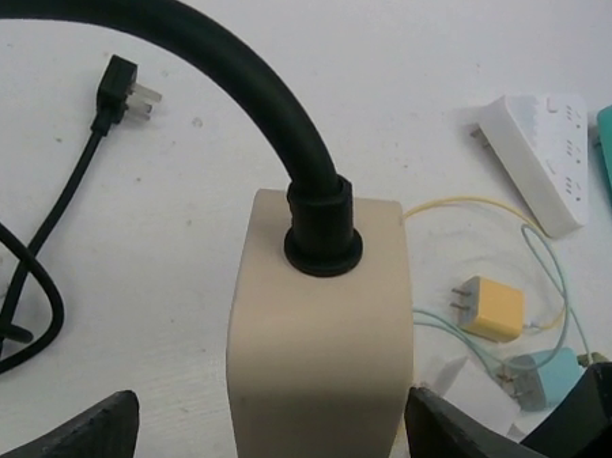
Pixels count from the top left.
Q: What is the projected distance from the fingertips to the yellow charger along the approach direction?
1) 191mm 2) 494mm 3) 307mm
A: 1
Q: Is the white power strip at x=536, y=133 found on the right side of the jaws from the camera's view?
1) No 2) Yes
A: 2
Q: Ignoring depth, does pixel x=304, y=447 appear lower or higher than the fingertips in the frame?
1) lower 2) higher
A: 1
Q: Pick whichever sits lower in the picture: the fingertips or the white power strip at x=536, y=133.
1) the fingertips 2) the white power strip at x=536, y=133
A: 1
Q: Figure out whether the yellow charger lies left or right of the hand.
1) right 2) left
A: 1
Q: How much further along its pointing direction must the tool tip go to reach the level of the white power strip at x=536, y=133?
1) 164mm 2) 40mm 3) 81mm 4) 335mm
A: 4
